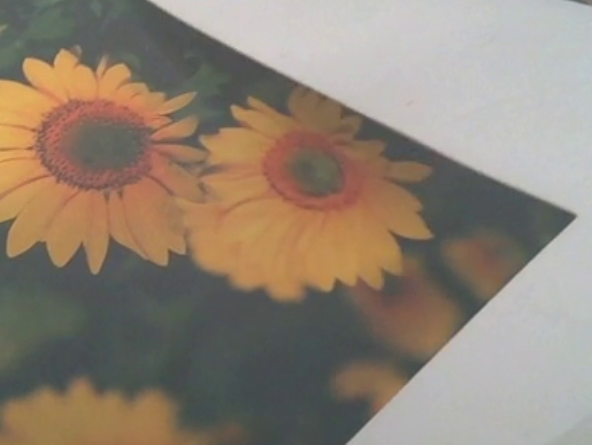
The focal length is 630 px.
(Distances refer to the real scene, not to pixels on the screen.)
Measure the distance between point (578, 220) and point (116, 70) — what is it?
124 mm

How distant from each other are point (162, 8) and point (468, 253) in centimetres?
11.5

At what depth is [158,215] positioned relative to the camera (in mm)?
148

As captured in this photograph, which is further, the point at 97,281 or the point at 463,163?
the point at 463,163

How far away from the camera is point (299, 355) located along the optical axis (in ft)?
0.431

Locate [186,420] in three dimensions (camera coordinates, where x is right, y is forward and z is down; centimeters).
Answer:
(-2.2, 12.1, 3.9)

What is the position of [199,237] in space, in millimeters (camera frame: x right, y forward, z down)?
(-23, 145, 4)

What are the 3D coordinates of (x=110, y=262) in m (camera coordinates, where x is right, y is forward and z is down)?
(-0.042, 0.139, 0.009)

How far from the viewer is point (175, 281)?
0.138m

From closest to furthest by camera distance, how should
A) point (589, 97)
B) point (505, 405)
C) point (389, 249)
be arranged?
point (505, 405) < point (389, 249) < point (589, 97)

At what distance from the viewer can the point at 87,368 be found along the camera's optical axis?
0.124 m

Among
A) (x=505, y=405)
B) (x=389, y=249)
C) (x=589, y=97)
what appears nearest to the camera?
(x=505, y=405)

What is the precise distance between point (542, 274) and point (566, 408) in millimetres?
31

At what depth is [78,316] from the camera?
5.14 inches

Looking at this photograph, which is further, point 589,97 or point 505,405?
point 589,97

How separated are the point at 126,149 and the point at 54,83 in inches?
1.28

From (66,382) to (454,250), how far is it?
0.091 m

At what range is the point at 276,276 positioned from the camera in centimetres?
14.2

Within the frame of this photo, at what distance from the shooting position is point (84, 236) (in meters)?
0.142

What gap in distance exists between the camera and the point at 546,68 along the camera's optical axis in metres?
0.188

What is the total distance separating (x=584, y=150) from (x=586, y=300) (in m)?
0.045

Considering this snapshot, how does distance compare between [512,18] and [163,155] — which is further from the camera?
[512,18]

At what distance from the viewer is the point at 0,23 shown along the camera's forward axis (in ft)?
0.595
